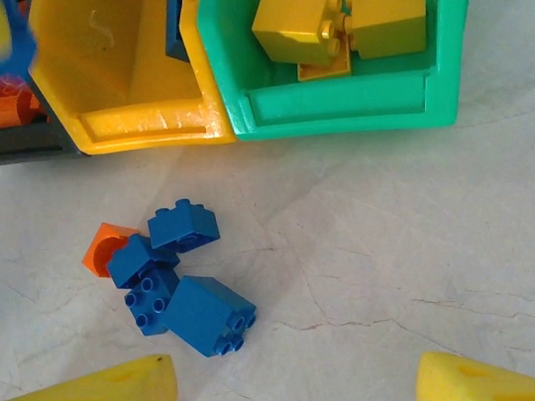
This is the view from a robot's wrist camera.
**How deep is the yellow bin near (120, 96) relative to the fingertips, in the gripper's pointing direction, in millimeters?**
About 235 mm along the axis.

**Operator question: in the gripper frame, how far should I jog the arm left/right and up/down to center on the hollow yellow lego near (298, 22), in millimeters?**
Shift 3 mm to the right and 79 mm up.

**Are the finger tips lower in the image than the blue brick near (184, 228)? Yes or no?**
Yes.

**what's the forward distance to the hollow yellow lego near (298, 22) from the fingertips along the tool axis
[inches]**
Approx. 6.4 in.

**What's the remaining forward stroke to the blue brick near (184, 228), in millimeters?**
It's 140 mm.

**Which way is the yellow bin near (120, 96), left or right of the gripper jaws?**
For the yellow bin near (120, 96), it's left.

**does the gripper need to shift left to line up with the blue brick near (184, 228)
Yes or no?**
Yes

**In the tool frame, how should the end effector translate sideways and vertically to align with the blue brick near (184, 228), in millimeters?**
The in-plane displacement from the gripper axis to the blue brick near (184, 228) amounts to 64 mm to the left and 31 mm down.

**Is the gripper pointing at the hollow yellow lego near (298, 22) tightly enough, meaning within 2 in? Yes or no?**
No

